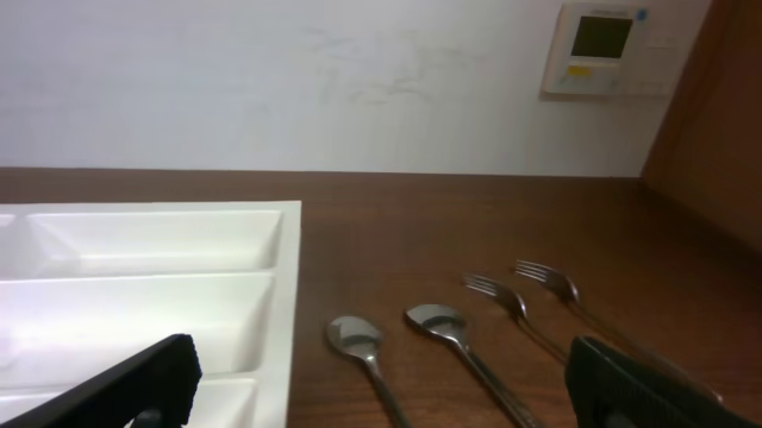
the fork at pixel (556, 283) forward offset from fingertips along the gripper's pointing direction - 26 cm.
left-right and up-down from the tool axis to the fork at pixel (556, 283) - Right by 18 cm, down by 16 cm.
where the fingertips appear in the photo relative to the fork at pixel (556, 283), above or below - Below.
